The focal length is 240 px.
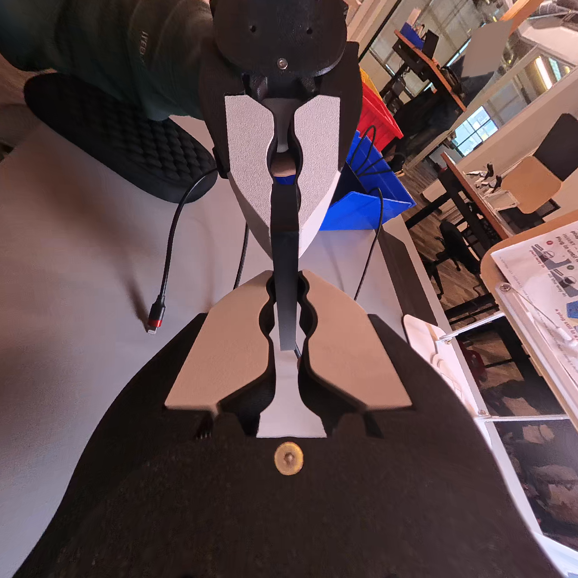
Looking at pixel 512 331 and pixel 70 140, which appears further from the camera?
pixel 512 331

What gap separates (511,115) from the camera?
14.863ft

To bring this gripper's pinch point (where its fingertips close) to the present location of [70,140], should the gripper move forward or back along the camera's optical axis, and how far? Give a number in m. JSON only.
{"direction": "forward", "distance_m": 0.098}

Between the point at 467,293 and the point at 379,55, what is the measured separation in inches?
181.58

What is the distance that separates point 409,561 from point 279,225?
84mm

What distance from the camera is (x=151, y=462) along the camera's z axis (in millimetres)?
49

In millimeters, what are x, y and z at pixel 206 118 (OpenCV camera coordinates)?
(-45, -94, 133)

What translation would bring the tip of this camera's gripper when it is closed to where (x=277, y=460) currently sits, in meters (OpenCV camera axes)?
(-0.002, 0.044, -0.094)

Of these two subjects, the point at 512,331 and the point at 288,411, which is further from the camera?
the point at 512,331

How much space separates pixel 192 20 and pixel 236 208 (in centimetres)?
18.1

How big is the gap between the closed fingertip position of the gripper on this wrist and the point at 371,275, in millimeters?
371

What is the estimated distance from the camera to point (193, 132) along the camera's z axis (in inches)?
14.44

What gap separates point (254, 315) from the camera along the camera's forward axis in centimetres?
9.4

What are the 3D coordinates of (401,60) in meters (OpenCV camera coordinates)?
(2.065, -4.211, 4.466)

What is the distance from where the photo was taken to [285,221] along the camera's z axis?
8.7 centimetres

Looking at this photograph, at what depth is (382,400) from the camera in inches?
2.54

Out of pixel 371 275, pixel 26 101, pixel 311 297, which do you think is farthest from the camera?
pixel 371 275

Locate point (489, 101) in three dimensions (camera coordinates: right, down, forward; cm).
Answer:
(381.1, -356.4, 461.3)

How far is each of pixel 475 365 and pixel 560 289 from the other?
174.0 centimetres

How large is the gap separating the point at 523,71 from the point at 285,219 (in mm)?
6947

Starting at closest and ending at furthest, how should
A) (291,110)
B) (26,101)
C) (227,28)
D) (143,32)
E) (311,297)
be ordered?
(311,297), (227,28), (291,110), (143,32), (26,101)

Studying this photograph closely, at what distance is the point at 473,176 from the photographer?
6.779ft

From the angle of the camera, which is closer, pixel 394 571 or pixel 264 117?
pixel 394 571

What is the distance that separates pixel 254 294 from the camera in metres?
0.105

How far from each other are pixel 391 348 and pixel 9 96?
40.9cm

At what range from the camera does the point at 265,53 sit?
0.427 ft

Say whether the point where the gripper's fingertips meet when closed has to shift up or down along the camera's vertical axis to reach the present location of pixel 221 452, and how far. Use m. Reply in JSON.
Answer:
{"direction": "down", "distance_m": 0.042}
